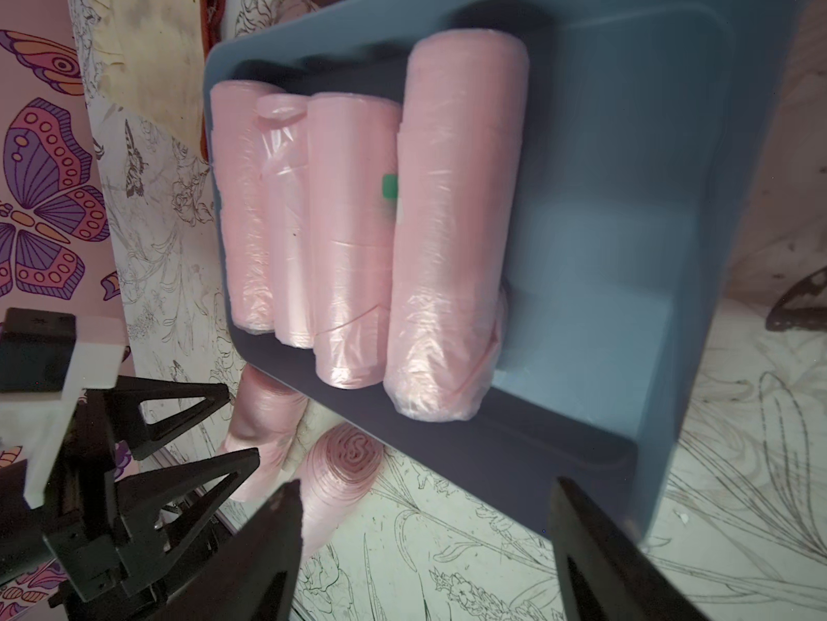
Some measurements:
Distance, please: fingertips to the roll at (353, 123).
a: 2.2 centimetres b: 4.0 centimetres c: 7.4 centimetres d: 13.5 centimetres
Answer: d
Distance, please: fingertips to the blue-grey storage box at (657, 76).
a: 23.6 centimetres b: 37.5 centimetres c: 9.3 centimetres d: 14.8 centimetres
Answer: d
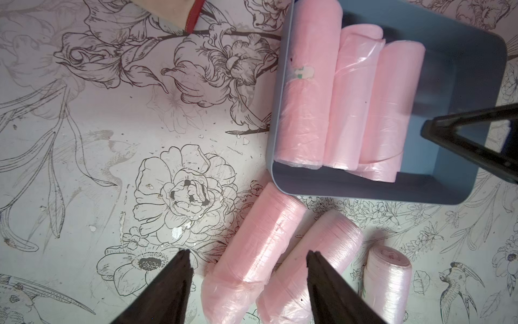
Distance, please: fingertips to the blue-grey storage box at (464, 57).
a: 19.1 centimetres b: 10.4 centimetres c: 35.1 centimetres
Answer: c
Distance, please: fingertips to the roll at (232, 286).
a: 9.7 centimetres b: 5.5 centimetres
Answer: a
